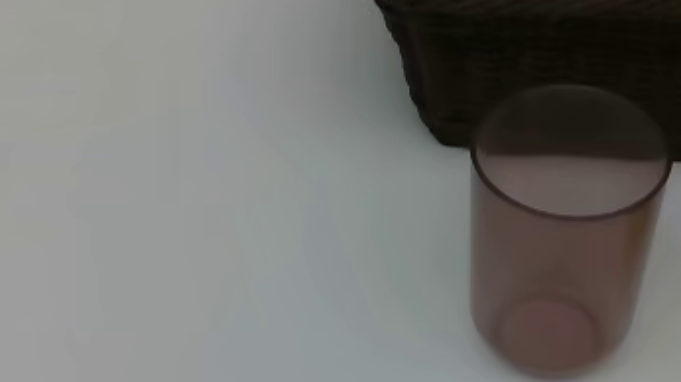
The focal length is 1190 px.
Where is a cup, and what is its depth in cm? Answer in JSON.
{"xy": [569, 229], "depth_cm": 38.0}
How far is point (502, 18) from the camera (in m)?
0.459
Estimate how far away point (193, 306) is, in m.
0.476
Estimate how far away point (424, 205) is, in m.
0.515
